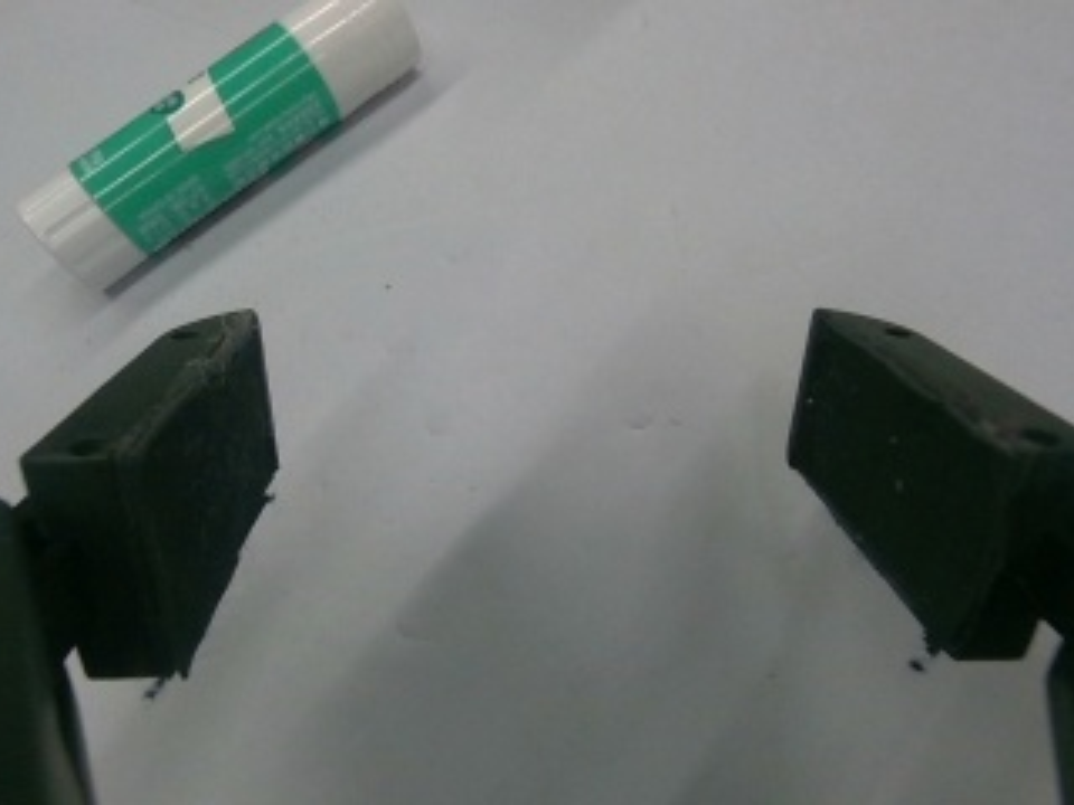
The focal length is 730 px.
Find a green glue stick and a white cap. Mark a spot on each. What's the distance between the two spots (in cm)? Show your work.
Green glue stick: pixel (290, 82), depth ≈ 16.1 cm
White cap: pixel (95, 249), depth ≈ 15.7 cm
Difference in the image plane ≈ 5.6 cm
Depth difference = 16.1 - 15.7 = 0.4 cm
Distance = sqrt(difference in the image plane^2 + depth difference^2) = sqrt(5.6^2 + 0.4^2) = 5.6 cm
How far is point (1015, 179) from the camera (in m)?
0.128
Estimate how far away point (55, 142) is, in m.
0.214
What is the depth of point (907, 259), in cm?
12.5
